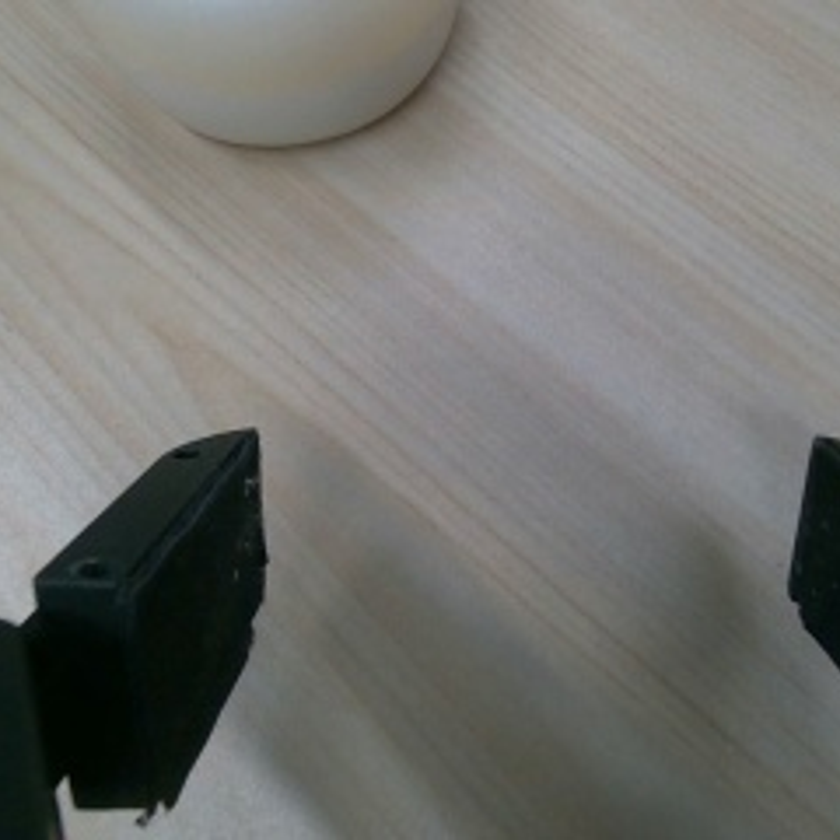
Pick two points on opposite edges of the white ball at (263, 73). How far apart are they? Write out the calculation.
Physical size ≈ 5.0 cm
Endpoints: (124, 73), (428, 73)
Size in pixels = 428 − 124 = 304 px
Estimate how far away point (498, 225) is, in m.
0.132
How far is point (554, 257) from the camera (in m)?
0.130
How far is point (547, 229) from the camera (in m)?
0.132
